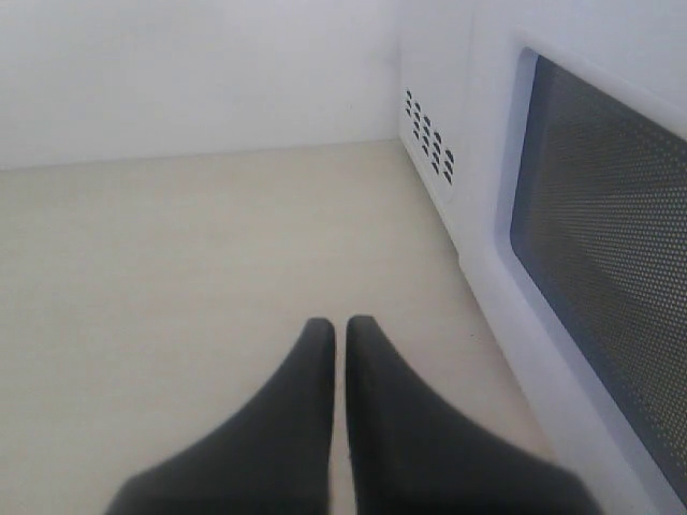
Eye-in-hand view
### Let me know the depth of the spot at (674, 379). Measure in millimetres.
about 198 millimetres

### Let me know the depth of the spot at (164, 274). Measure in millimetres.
about 461 millimetres

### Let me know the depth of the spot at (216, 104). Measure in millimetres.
about 622 millimetres

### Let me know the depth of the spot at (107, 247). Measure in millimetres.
about 500 millimetres

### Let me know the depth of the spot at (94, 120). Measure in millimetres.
about 617 millimetres

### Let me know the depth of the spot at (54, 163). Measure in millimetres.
about 643 millimetres

